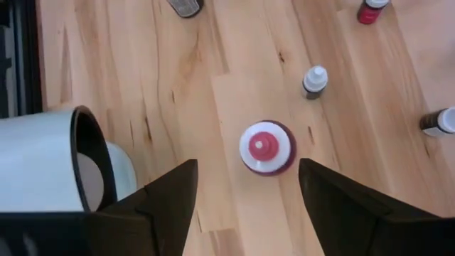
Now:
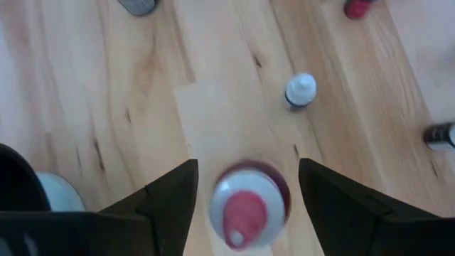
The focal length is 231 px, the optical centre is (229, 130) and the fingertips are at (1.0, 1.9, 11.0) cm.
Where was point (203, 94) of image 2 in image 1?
[235, 82]
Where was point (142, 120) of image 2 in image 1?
[184, 102]
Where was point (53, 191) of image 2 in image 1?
[113, 153]
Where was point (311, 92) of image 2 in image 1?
[323, 80]
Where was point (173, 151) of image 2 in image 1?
[208, 127]
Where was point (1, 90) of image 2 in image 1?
[75, 75]
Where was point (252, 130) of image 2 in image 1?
[273, 113]
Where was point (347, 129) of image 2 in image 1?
[354, 115]
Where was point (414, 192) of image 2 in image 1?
[409, 173]
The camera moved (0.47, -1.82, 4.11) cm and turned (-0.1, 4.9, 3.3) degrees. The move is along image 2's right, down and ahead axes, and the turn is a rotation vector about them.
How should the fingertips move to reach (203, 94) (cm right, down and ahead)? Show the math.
Match in image 1: (235, 82)
Lens distortion: small
Corrected for the turn = (235, 82) rotated by (0.1, -4.9, -3.3) degrees = (212, 82)
Disparity in y = 82 − 94 = -12 px
Pixels from centre = 82 − 130 = -48 px
Depth = (focal length × move down − pixels from centre × move ahead) ÷ disparity = (231 × (-1.82) − (-48) × 4.11) ÷ (-12) = (-420.42 − (-197.28)) ÷ (-12) = -223.14 ÷ (-12) = 18.6 cm
Right of the camera = (x − centre x) × depth ÷ focal length = (203 − 229) × 18.6 ÷ 231 = -2.1 cm
Down from the camera = (y − centre y) × depth ÷ focal length = (94 − 130) × 18.6 ÷ 231 = -2.9 cm
From the fingertips = (right, down, depth) − fingertips = (-2.1, -2.9, 18.6) − (1.0, 1.9, 11.0) = (-3.1, -4.8, 7.6) cm
Between the fingers? no
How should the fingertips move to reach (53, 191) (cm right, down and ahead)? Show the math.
Match in image 1: (113, 153)
Lens distortion: small
Corrected for the turn = (113, 153) rotated by (0.1, -4.9, -3.3) degrees = (89, 161)
Disparity in x = 89 − 53 = 36 px
Pixels from centre = 89 − 229 = -140 px
Depth = (focal length × move right − pixels from centre × move ahead) ÷ disparity = (231 × 0.47 − (-140) × 4.11) ÷ 36 = (108.57 − (-575.4)) ÷ 36 = 683.97 ÷ 36 = 19.0 cm
Right of the camera ≈ -14.7 cm
Down from the camera ≈ 5.1 cm
From the fingertips = (right, down, depth) − fingertips = (-14.7, 5.1, 19.0) − (1.0, 1.9, 11.0) = (-15.7, 3.2, 8.0) cm
Between the fingers? no
